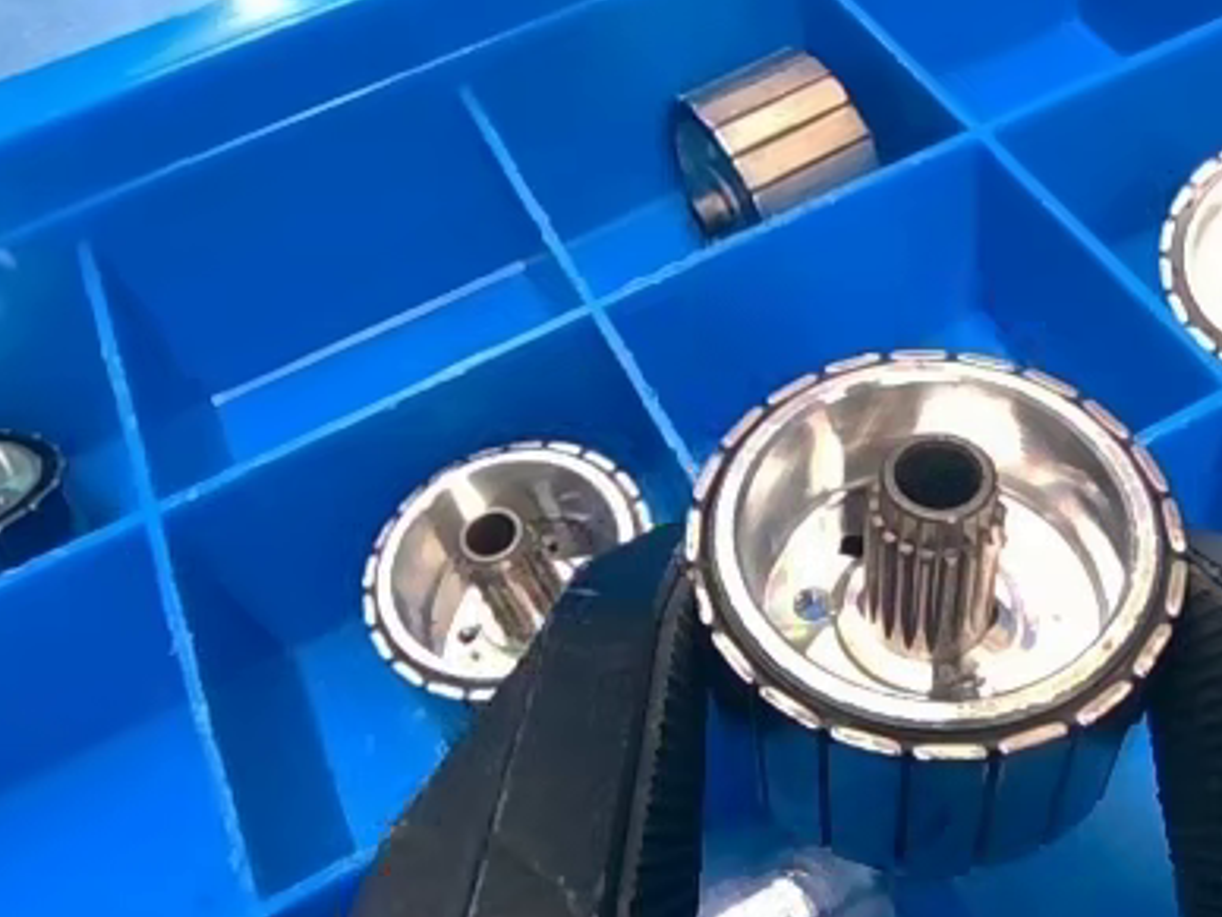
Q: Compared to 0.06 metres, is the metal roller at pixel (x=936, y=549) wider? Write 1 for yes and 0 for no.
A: 0
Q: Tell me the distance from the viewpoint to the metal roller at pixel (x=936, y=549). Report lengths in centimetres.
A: 8.2
